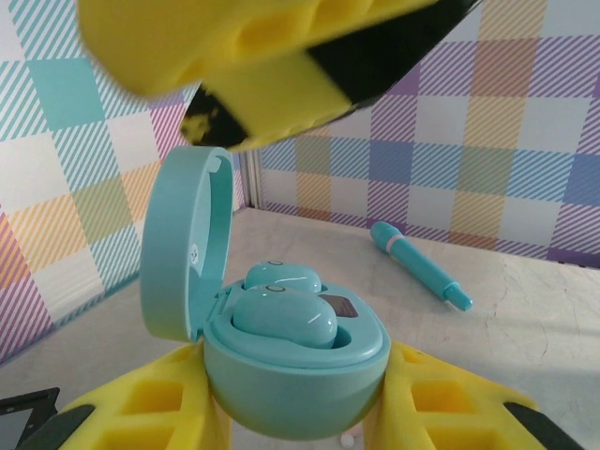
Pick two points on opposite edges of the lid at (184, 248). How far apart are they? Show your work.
Actual size ≈ 3.7 cm
Opposite edges: (175, 339), (195, 147)
Size in pixels = √((195 − 175)² + (339 − 147)²) = 193 px
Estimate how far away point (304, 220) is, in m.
0.795
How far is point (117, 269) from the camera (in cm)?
62.2
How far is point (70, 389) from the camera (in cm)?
41.7
